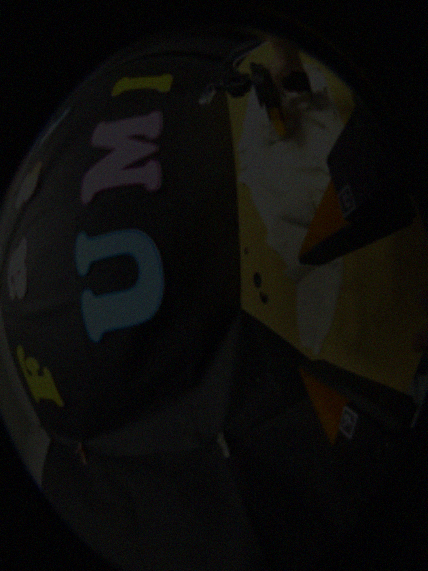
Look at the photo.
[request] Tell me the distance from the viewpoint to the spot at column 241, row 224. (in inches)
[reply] About 28.5 inches from the camera.
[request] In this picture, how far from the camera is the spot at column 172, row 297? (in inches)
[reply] Its depth is about 23.7 inches.
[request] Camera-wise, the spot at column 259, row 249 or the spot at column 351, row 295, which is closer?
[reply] Going with the spot at column 351, row 295.
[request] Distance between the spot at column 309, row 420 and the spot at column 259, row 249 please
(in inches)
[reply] 27.1 inches
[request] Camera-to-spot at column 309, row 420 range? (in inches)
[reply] That's 20.3 inches.
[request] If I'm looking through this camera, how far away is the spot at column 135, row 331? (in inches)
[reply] Its depth is about 21.0 inches.
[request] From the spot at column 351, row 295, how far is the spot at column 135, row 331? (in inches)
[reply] Around 25.2 inches.
